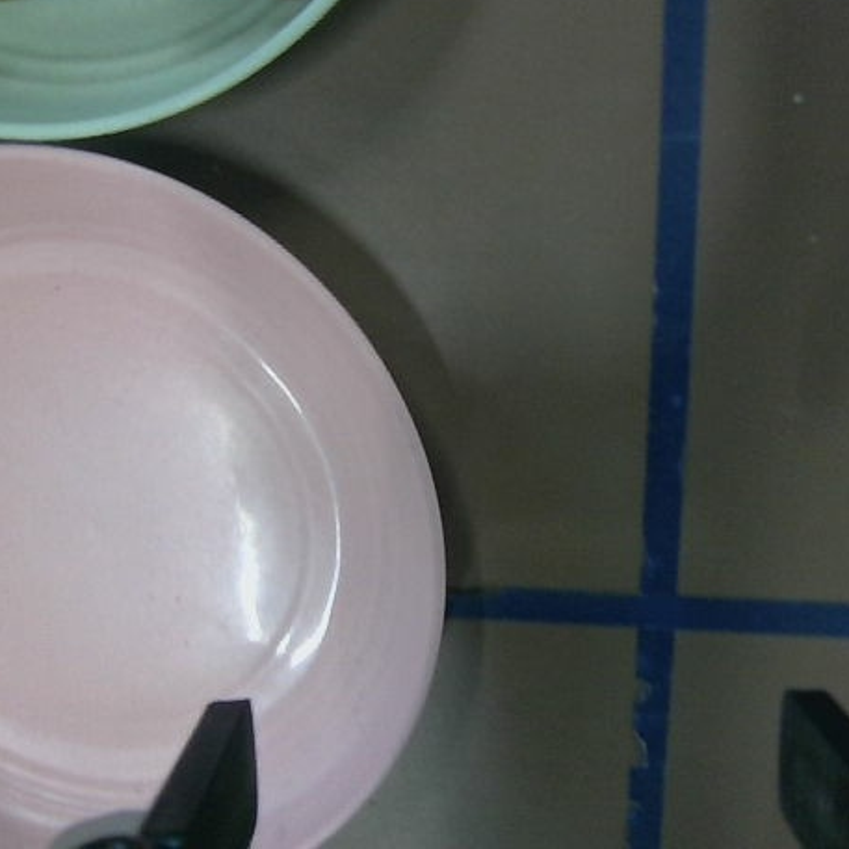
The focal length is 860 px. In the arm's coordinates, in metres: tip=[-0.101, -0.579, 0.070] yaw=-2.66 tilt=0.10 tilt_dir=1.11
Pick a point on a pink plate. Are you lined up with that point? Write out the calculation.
Pink plate: pixel (140, 500)
Going straight down, the gripper lands at: (516, 569)
Offset right in the image: about -0.103 m
Offset up in the image: about 0.020 m
Image right, in the arm's axes = (cos(yaw), sin(yaw)) = (cos(-2.66), sin(-2.66)) = (-0.886, -0.463)
Image up, in the arm's axes = (-sin(yaw), cos(yaw)) = (0.463, -0.886)
Move = offset right * image right + offset up * image up = -0.103 * (-0.886, -0.463) + 0.020 * (0.463, -0.886) = (0.101, 0.030) m
Target = tip + move = (-0.101, -0.579) + (0.101, 0.030) = (0.000, -0.549) m
Distance to move = sqrt(0.101^2 + 0.030^2) = 0.105 m
Lined up (within 0.02 m)? 0.105 >= 0.02, so no
